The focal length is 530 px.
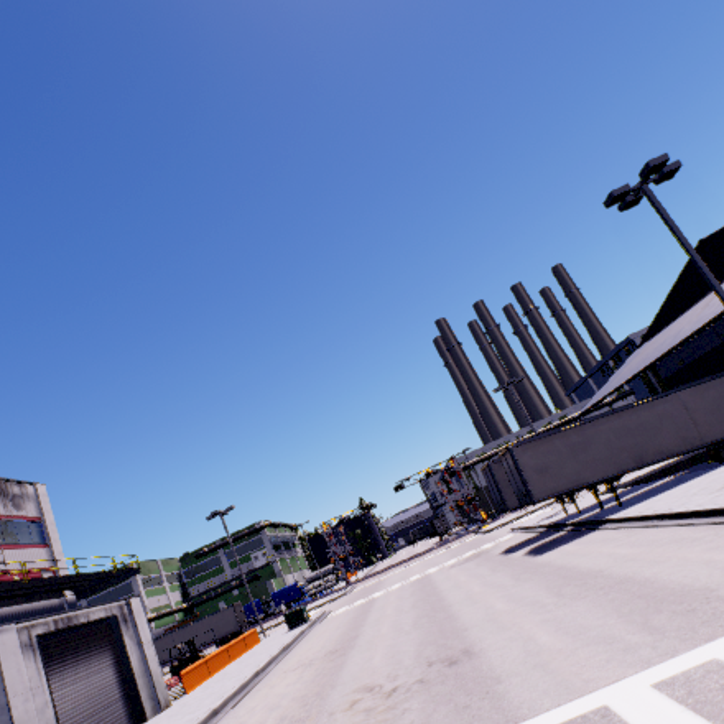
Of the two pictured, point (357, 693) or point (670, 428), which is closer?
point (357, 693)

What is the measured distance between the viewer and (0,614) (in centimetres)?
2453

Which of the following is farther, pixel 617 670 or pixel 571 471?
pixel 571 471

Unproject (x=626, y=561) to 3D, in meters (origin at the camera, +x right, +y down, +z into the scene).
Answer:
(6.60, 5.11, 13.29)

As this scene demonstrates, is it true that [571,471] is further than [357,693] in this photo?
Yes

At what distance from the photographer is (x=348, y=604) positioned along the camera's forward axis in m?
38.0

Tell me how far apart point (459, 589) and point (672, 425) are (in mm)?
12020

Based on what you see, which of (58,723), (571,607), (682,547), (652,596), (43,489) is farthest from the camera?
(43,489)

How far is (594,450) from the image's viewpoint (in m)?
24.0

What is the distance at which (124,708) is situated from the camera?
18.7 m

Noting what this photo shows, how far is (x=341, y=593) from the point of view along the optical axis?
53.2 m

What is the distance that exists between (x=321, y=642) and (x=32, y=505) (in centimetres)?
2087

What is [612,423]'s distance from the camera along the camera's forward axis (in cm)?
2428

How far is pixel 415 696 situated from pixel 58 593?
28.6 meters

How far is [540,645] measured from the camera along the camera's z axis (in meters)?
9.37

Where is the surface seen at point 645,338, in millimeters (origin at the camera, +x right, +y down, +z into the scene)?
(19944, -1374, 39180)

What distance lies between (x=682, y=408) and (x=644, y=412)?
1573 millimetres

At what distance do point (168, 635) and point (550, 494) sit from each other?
48.5m

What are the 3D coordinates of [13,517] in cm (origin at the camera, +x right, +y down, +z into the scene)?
(-2053, 924, 2886)

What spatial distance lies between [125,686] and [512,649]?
1740 cm

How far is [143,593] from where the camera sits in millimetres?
70291

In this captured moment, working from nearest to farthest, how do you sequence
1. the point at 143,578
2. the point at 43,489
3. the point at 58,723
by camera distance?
the point at 58,723
the point at 43,489
the point at 143,578

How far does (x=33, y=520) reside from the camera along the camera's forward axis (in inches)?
1196
